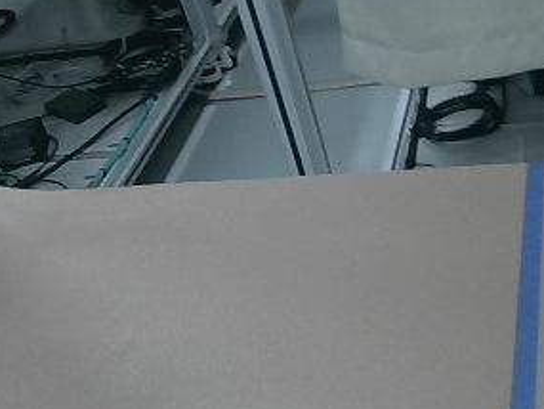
How far away does the spot at pixel x=508, y=402 sit from the point where this was shot?
Answer: ~34.5 cm.
What's the distance to the spot at pixel x=296, y=408 from the camera position?
Answer: ~36.8 cm.
please estimate depth for the spot at pixel x=357, y=325
Answer: ~40.7 cm.
How far away from the viewer does the spot at pixel x=378, y=218 sit?
Answer: ~48.1 cm.
How far off is the spot at pixel x=50, y=343 from whoever took this picture?
Answer: ~44.4 cm.
Distance of the spot at pixel x=323, y=387 from the lens?
Answer: ~37.6 cm.
How far is it from the spot at pixel x=296, y=408 over to the spot at pixel x=323, y=387?
Answer: ~1.6 cm.
